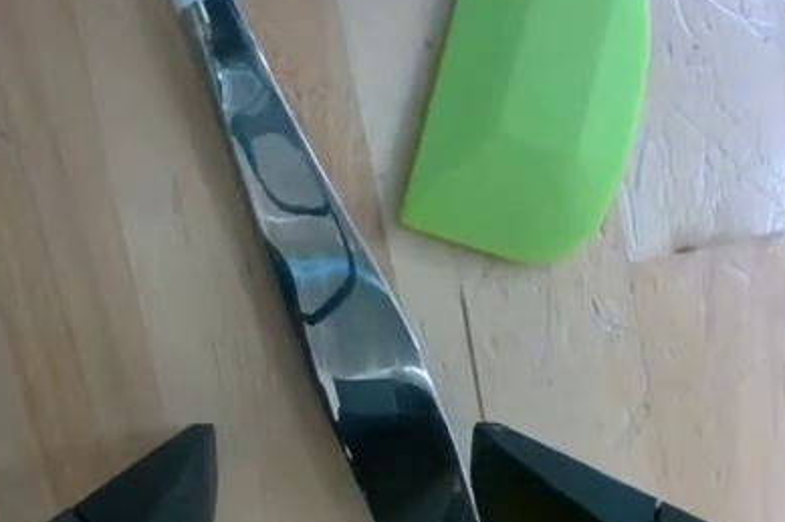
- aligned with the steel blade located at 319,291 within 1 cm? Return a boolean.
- False
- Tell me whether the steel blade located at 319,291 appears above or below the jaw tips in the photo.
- Above
